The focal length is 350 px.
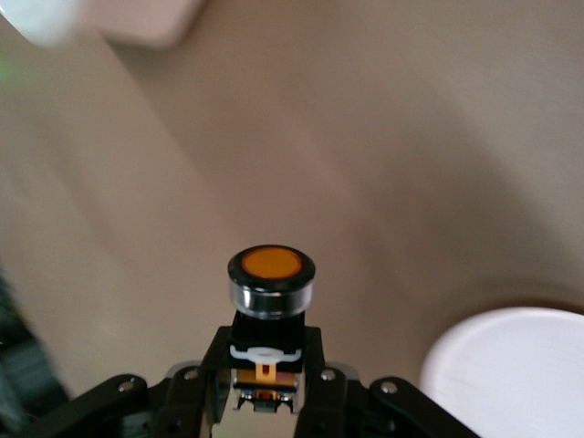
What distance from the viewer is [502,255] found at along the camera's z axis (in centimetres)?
29.4

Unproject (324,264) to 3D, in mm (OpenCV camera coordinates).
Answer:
(32, 46, 375)

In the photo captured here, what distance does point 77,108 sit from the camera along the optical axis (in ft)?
1.733

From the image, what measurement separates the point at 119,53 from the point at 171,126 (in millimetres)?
131

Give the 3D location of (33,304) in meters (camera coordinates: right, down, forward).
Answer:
(-0.526, 0.169, 0.704)

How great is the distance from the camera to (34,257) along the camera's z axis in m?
0.670

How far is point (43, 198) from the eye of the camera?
0.619m

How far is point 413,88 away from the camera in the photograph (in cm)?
30.4

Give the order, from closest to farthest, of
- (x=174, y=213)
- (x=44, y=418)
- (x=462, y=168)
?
(x=44, y=418)
(x=462, y=168)
(x=174, y=213)

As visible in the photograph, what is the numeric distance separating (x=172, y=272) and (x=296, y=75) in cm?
30.9

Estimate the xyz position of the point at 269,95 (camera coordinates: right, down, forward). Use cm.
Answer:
(-2.6, -13.2, 37.1)

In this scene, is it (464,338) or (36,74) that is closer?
(464,338)

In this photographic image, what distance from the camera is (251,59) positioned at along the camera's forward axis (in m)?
0.373

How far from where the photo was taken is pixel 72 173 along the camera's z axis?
56.4cm

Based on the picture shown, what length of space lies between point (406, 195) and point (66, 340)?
0.687 meters

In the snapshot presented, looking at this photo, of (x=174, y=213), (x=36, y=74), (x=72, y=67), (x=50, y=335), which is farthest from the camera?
(x=50, y=335)

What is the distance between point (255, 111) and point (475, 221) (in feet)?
0.804

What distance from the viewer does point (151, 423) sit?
104 mm

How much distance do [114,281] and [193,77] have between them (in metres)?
0.346

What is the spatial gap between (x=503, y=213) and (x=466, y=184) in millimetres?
37

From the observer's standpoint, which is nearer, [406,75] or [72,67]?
[406,75]

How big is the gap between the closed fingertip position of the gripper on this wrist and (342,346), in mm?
240

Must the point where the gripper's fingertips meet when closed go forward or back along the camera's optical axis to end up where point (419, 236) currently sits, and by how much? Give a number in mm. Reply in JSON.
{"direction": "forward", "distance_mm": 160}

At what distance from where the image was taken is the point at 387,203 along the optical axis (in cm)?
33.3

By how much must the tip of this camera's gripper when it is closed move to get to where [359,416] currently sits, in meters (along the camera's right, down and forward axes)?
(0.030, -0.001, -0.058)

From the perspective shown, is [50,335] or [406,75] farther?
[50,335]

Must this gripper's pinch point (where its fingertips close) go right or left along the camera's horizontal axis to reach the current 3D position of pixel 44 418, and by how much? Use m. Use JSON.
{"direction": "left", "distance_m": 0.059}
